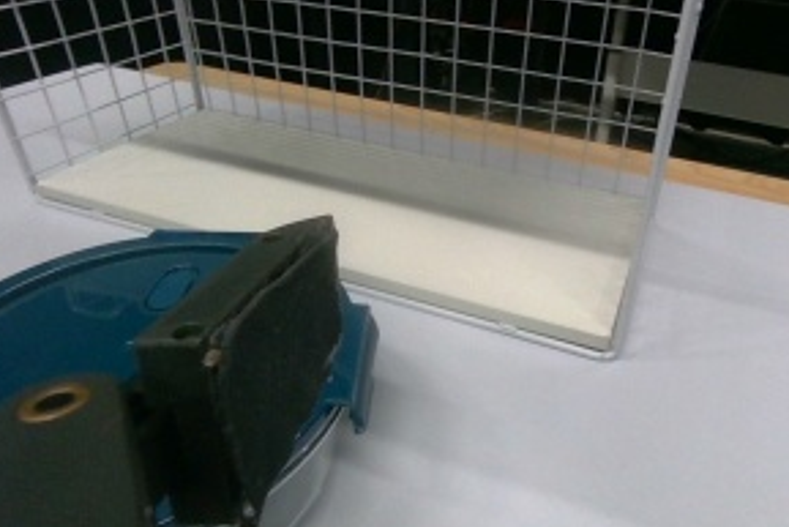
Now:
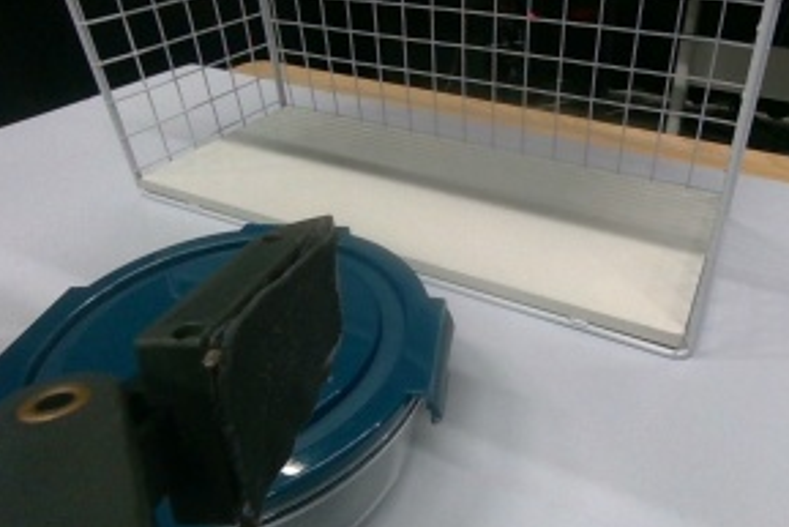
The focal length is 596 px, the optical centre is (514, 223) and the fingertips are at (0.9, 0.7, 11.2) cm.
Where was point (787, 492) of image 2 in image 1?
[714, 490]
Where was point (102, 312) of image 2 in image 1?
out of view
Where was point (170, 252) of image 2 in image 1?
[68, 260]
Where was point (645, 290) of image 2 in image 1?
[573, 294]
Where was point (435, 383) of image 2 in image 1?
[358, 392]
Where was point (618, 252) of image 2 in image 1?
[547, 257]
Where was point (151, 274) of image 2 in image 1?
[45, 284]
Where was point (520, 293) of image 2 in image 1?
[446, 299]
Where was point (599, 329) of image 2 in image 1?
[526, 333]
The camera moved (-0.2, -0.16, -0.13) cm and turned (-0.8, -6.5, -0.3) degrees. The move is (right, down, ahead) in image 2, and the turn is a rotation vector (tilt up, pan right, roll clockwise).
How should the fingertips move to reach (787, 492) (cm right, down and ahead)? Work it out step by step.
In image 1: (714, 490)
Lens distortion: small
Without the rotation = (714, 490) rotated by (0.8, 6.5, 0.3) degrees = (790, 493)
Disparity in x = 790 - 787 = 3 px, too small to triangulate
Depth: about 24.3 cm
Right of the camera = (x - centre x) * depth / focal length = (787 - 514) * 24.3 / 596 = 11.1 cm
Down from the camera = (y - centre y) * depth / focal length = (492 - 223) * 24.3 / 596 = 11.0 cm
Offset = (right, down, depth) - fingertips = (11.1, 11.0, 24.3) - (0.9, 0.7, 11.2) = (10.2, 10.3, 13.1) cm
Between the fingers? no
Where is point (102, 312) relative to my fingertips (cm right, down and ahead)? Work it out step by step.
In image 1: out of view, so can't triangulate
Depth: about 22.6 cm
Right of the camera: about -15.8 cm
Down from the camera: about 3.4 cm
Offset = (right, down, depth) - fingertips = (-15.8, 3.4, 22.6) - (0.9, 0.7, 11.2) = (-16.7, 2.7, 11.4) cm
Between the fingers? no
